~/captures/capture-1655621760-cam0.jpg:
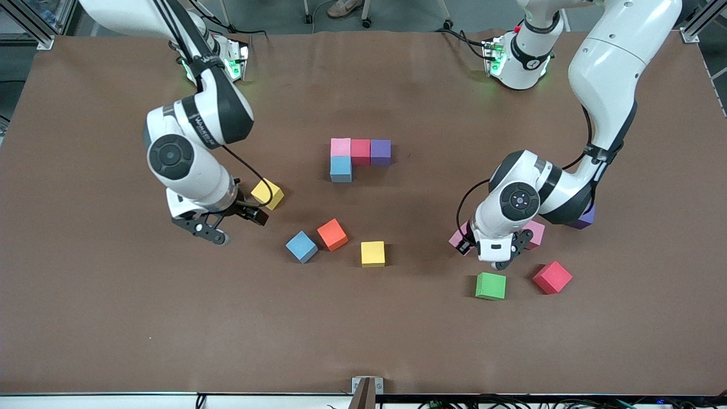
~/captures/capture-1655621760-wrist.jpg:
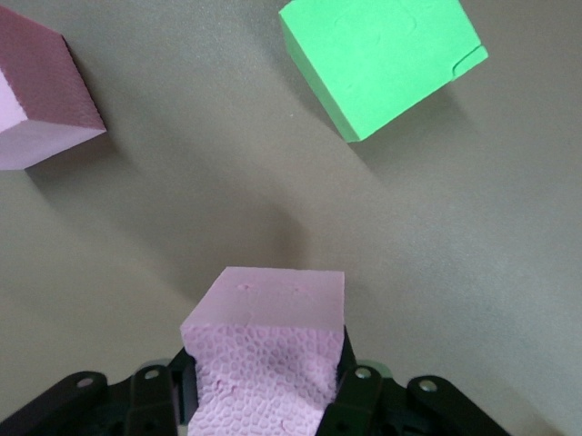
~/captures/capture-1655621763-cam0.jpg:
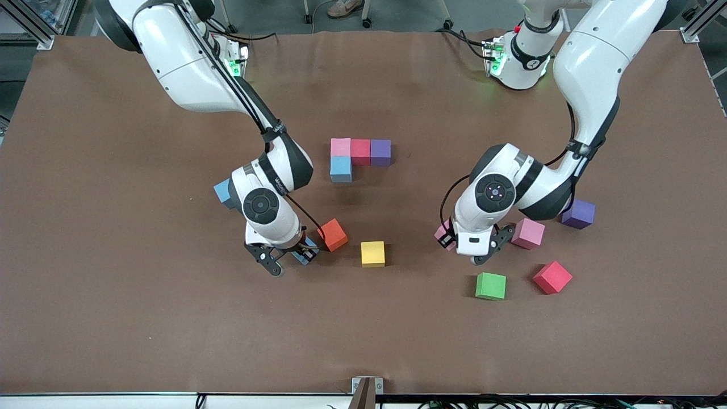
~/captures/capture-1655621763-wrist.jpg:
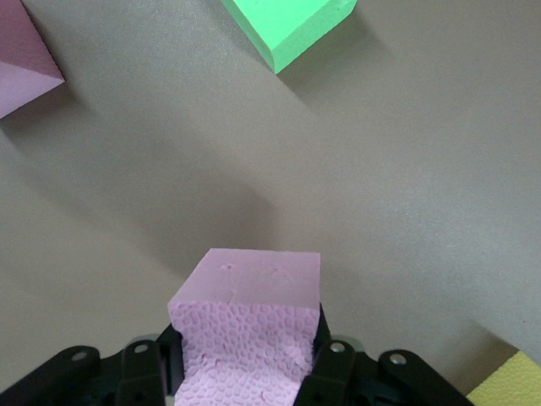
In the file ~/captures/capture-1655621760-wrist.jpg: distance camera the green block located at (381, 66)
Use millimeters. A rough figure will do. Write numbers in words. one hundred forty-two millimetres
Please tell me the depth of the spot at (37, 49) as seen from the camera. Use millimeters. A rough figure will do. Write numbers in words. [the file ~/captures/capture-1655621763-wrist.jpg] two hundred eight millimetres
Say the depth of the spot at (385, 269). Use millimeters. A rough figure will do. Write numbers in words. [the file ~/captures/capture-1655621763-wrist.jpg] two hundred thirty-four millimetres
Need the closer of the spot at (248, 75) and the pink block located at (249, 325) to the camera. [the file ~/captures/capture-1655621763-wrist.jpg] the pink block located at (249, 325)
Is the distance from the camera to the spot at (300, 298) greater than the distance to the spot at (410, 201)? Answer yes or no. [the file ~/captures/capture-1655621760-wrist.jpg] no
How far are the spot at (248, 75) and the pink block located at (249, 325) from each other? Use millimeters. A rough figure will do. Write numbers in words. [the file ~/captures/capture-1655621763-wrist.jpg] one hundred fifty-nine millimetres
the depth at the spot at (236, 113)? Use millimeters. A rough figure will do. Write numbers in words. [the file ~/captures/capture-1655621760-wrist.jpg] two hundred six millimetres
